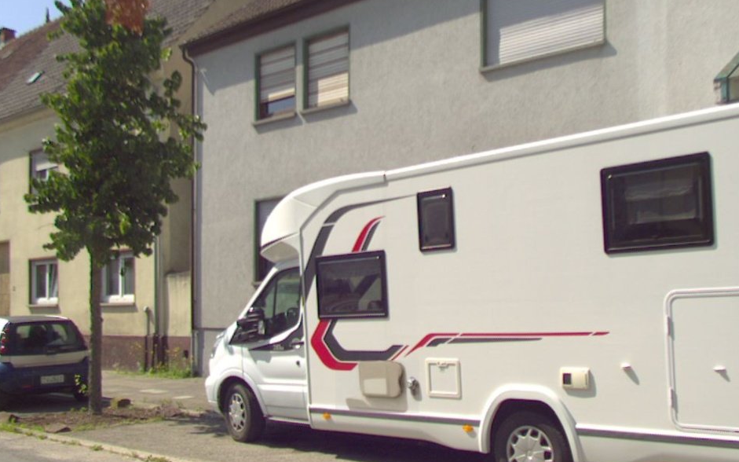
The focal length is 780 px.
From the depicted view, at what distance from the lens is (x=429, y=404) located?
22.6 ft

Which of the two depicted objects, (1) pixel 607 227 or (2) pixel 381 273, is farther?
(2) pixel 381 273

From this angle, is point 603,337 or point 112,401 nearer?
point 603,337

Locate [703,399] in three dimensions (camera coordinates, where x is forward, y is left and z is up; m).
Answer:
(5.31, -2.29, -1.12)

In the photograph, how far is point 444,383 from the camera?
678 centimetres

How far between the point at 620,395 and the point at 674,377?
44cm

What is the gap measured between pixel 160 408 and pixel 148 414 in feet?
1.64

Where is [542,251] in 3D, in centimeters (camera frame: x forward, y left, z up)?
(620, -136, -16)

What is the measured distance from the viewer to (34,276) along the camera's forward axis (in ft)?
72.6

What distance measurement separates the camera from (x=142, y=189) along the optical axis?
10682mm

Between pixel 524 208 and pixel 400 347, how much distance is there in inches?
68.9

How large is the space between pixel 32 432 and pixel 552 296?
25.2 ft

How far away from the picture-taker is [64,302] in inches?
813

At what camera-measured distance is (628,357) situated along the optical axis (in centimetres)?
568

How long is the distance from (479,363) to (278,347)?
2780mm

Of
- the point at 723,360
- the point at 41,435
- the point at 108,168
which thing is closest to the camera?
the point at 723,360

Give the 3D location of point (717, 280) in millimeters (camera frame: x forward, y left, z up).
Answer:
(5295, -2347, -326)

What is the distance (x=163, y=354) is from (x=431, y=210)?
12.2 meters

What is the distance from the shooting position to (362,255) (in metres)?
7.33

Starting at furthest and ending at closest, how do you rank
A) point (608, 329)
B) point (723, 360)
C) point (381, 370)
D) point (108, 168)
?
1. point (108, 168)
2. point (381, 370)
3. point (608, 329)
4. point (723, 360)

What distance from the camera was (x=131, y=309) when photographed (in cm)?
1846

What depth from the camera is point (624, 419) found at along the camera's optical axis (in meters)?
5.68

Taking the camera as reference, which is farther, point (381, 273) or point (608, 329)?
point (381, 273)
